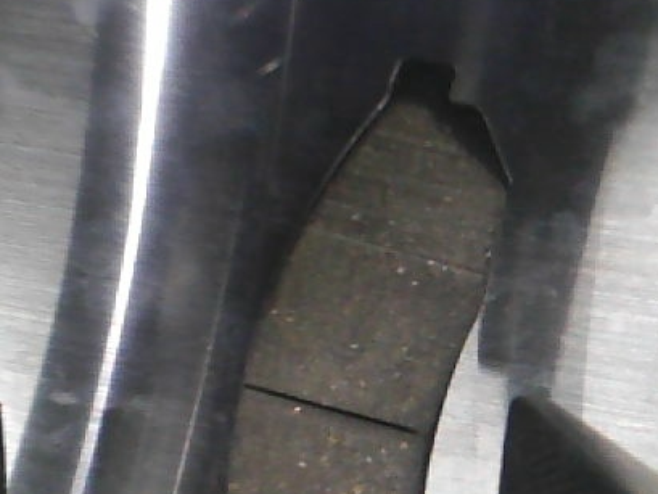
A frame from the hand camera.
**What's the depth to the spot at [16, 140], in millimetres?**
150

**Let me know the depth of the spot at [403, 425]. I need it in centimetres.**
13.9

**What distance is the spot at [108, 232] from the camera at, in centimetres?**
15.1

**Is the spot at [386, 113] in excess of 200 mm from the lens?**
no

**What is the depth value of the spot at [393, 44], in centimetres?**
14.2

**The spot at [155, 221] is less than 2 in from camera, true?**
no

